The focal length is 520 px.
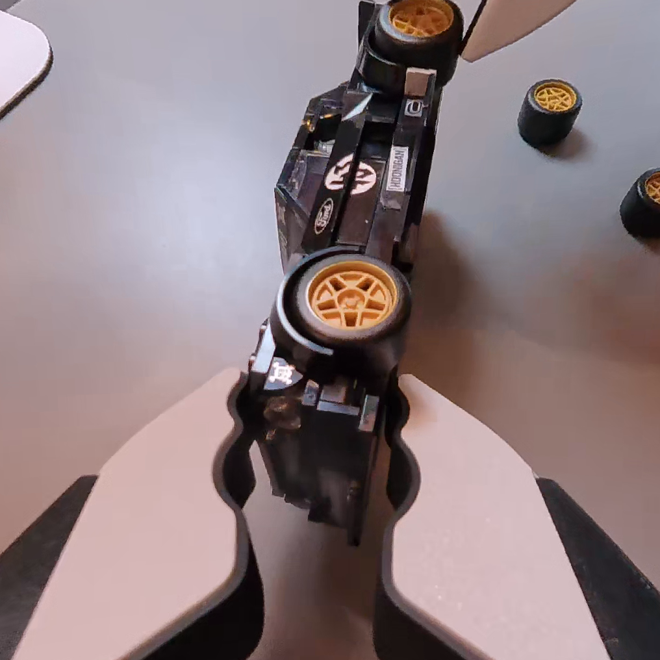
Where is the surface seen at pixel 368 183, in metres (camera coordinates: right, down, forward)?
(0.010, -0.035, 0.143)

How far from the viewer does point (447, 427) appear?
10.4cm

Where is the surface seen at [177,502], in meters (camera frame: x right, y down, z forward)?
(-0.025, 0.029, 0.082)

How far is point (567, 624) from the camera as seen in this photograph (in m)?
0.063

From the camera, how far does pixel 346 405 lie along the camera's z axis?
0.098 metres

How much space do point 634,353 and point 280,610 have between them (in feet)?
0.518

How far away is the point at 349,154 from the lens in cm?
14.6

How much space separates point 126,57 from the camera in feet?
0.952

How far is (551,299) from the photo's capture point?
0.211 meters

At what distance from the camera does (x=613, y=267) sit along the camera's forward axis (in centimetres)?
21.8

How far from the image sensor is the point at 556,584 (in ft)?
0.225

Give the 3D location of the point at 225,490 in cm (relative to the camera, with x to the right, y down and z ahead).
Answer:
(-1.9, 3.0, 9.1)

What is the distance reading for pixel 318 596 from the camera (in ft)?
0.506
